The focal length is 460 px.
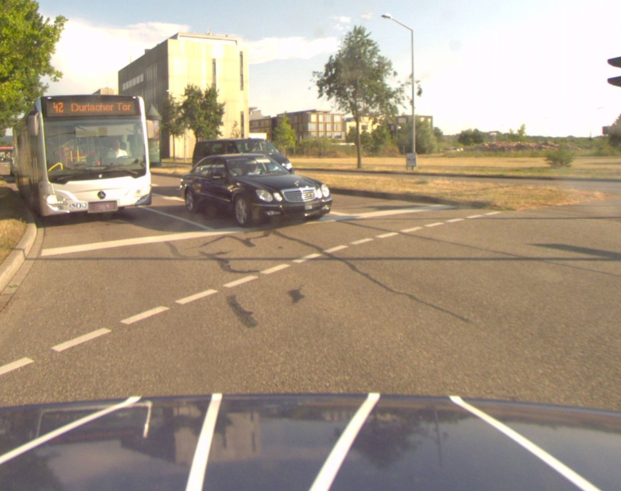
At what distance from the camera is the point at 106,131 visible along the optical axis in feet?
31.8

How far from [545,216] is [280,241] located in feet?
19.6

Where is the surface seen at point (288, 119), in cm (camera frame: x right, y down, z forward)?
(-226, -1200, 4380)

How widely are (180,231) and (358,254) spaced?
13.3 feet

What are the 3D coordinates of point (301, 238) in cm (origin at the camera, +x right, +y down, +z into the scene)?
(-24, -15, 870)

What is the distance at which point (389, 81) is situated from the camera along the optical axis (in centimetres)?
3394

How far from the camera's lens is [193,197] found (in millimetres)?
10999

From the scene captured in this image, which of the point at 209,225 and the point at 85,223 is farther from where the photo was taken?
the point at 85,223

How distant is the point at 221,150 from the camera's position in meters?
16.6

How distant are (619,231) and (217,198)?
7233 millimetres

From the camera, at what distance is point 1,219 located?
33.1ft

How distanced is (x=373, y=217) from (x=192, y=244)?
4439 mm

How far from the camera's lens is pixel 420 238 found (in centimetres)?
860

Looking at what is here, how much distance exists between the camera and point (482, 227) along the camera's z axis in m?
9.60

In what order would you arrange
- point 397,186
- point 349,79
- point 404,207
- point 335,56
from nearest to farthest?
point 404,207 < point 397,186 < point 349,79 < point 335,56

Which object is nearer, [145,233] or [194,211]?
[145,233]

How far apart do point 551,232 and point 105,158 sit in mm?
9680

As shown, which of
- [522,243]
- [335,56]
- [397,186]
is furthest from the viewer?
[335,56]

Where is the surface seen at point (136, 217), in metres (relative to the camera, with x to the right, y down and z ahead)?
(-4.55, -0.67, 11.55)

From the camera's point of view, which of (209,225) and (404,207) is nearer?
(209,225)

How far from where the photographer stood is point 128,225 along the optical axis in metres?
10.2

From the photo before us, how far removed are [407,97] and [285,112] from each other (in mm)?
13057

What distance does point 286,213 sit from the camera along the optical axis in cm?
933
